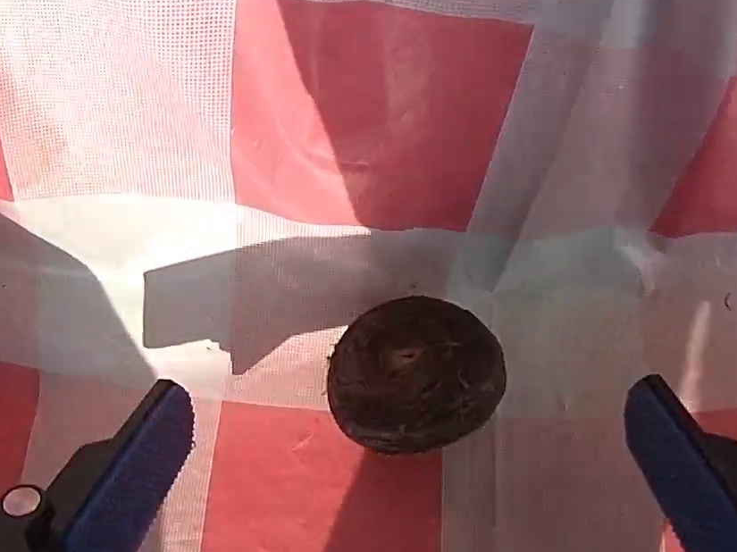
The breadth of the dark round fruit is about 38 mm.
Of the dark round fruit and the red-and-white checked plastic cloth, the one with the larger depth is the dark round fruit.
